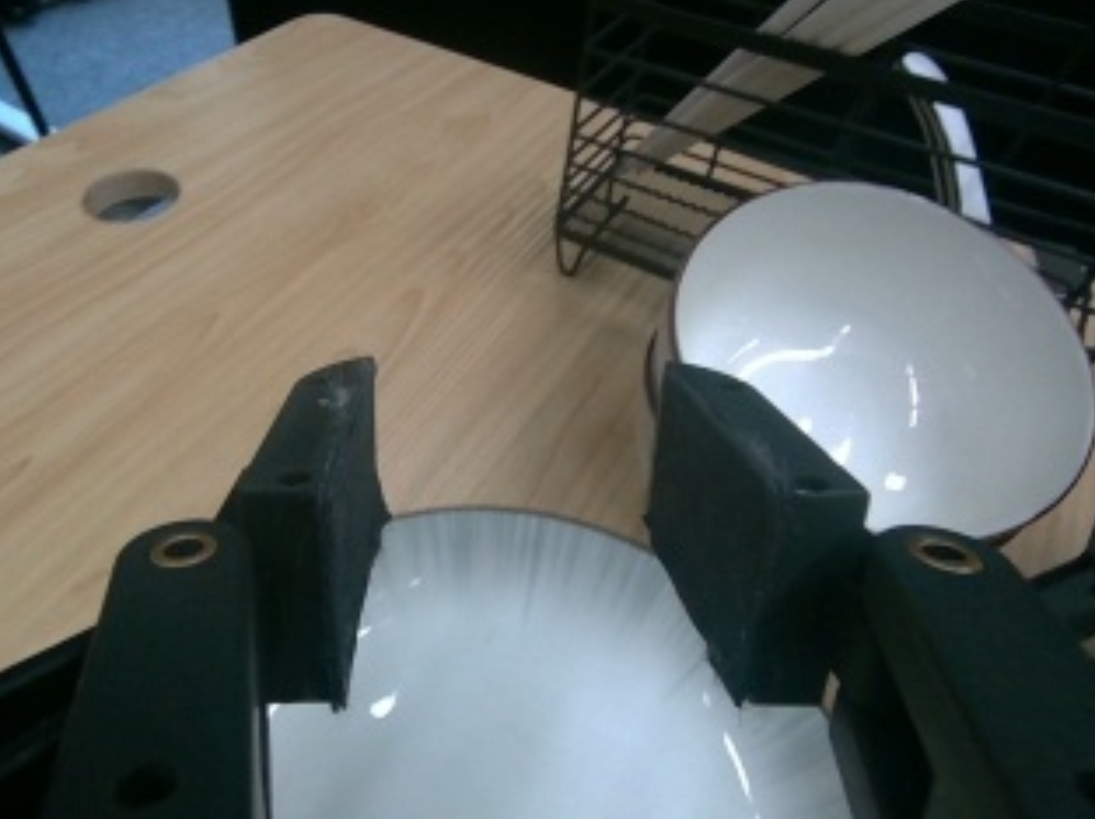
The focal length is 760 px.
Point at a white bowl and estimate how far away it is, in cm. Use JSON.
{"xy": [862, 302], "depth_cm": 22.4}
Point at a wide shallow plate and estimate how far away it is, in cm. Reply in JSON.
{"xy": [544, 708], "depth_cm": 21.5}
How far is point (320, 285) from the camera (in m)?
0.35
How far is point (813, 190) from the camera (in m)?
0.23
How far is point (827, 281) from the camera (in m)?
0.22
